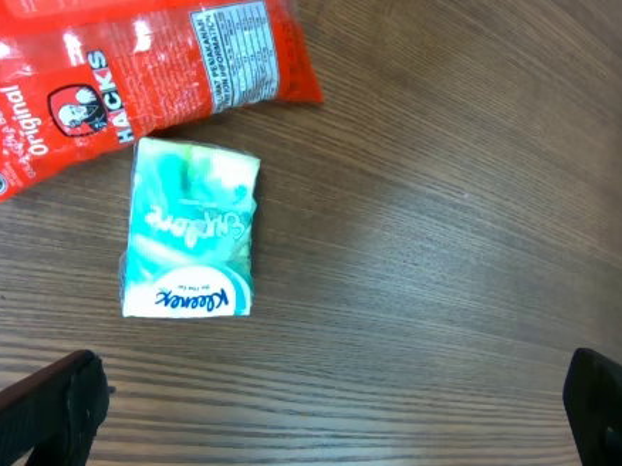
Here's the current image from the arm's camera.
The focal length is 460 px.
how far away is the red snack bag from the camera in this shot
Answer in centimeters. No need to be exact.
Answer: 16cm
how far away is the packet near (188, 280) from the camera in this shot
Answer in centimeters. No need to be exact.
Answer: 19cm
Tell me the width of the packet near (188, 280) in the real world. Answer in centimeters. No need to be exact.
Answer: 5cm
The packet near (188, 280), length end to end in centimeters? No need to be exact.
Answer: 7cm
